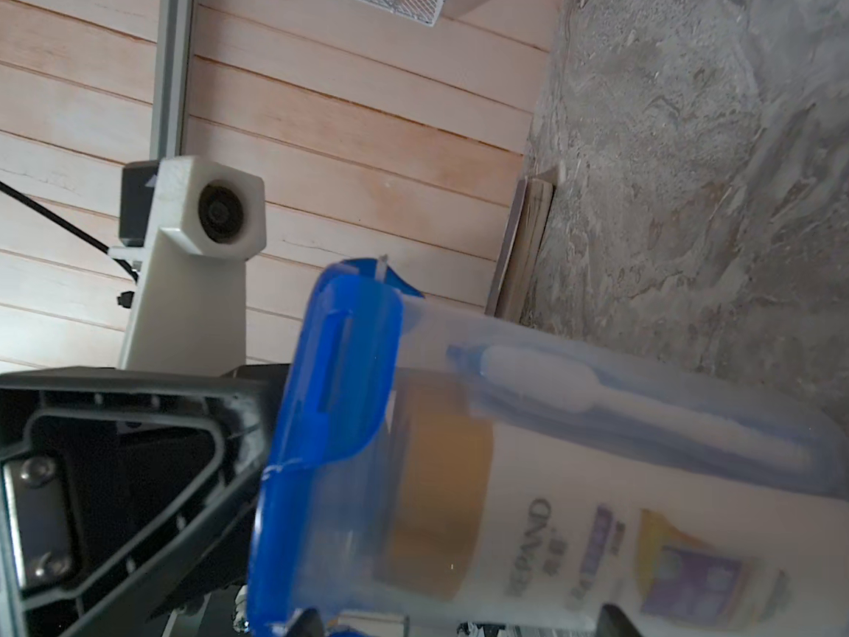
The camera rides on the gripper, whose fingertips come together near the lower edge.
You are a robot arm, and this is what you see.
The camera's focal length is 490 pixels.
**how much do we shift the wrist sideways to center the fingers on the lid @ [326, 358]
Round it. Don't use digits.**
three centimetres left

